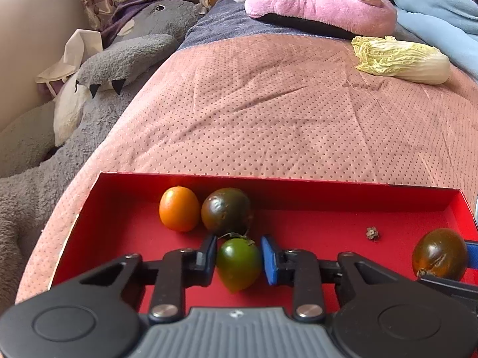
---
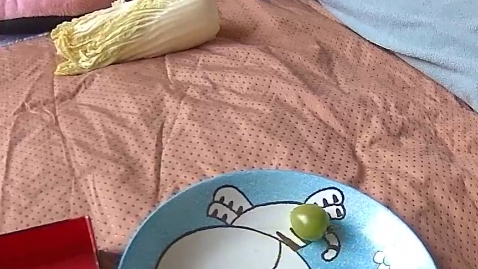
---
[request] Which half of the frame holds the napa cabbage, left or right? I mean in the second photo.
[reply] Left.
